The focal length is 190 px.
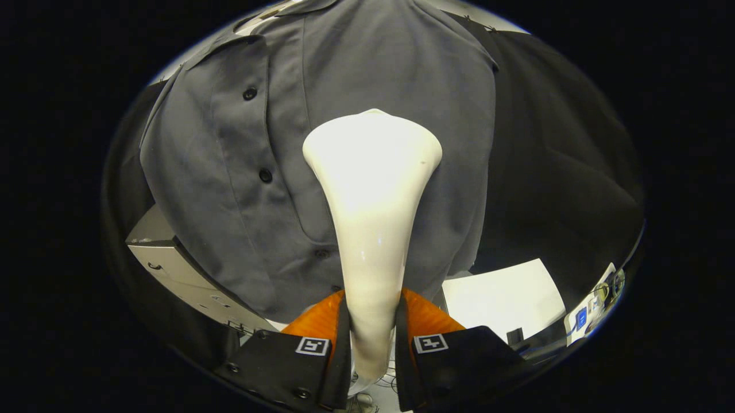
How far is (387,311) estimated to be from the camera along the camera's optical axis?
0.333 feet

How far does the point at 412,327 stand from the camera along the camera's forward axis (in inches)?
3.05

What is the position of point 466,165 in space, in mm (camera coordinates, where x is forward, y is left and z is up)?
(160, -92, 49)

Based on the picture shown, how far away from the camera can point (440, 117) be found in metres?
0.140

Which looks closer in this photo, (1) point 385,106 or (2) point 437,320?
(2) point 437,320

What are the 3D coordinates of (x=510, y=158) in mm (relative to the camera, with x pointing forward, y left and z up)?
(767, -756, 321)

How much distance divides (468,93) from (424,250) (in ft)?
0.669

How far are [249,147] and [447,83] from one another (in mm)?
204

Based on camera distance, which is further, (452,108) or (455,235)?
(455,235)

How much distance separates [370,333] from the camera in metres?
0.097

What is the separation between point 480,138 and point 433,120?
0.050 metres

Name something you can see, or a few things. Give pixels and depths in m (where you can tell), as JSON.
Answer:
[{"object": "white tabletop", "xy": [505, 298]}, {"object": "grey button-up shirt", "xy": [240, 172], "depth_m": 0.156}, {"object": "white garment steamer", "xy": [372, 206]}]

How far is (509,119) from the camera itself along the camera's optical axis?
2.167ft

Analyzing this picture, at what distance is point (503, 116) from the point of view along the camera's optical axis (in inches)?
26.84

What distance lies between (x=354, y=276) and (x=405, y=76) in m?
0.191

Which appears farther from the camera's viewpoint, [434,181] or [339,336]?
[434,181]

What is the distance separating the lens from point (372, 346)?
9.7 cm

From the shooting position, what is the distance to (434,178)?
0.170m
